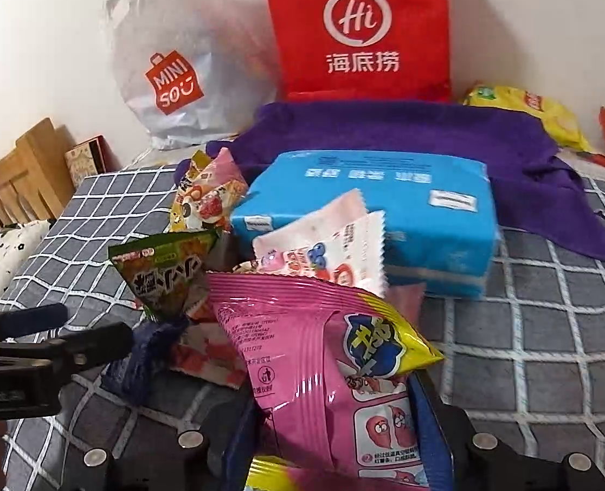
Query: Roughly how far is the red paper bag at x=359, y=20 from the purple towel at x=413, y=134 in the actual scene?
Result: roughly 16.7 cm
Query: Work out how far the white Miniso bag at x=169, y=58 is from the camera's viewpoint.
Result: roughly 40.3 cm
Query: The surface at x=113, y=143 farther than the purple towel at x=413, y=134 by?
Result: roughly 37.7 cm
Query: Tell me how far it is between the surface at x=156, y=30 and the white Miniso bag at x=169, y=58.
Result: roughly 5.2 cm
